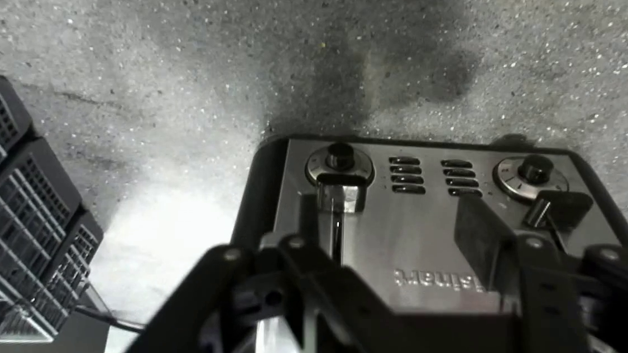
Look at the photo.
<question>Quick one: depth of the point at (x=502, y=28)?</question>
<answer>around 0.274 m</answer>
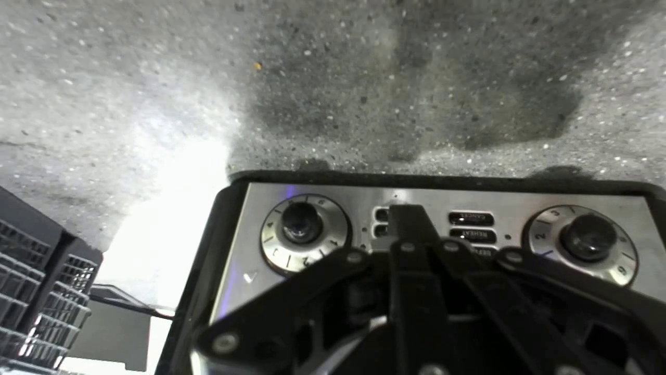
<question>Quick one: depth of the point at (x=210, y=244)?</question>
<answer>around 0.222 m</answer>
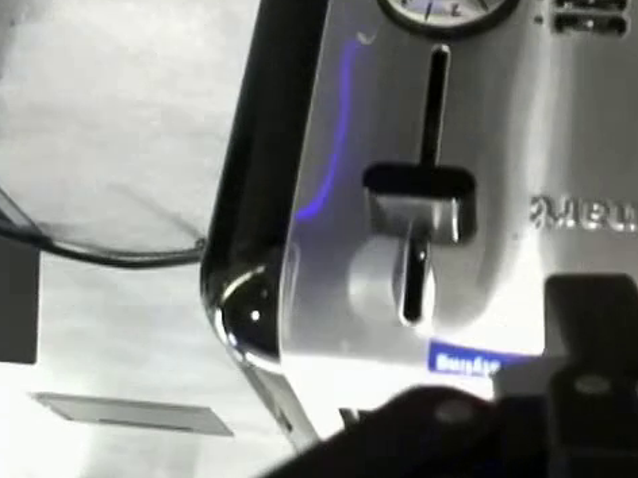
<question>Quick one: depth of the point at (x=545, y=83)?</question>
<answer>around 0.330 m</answer>
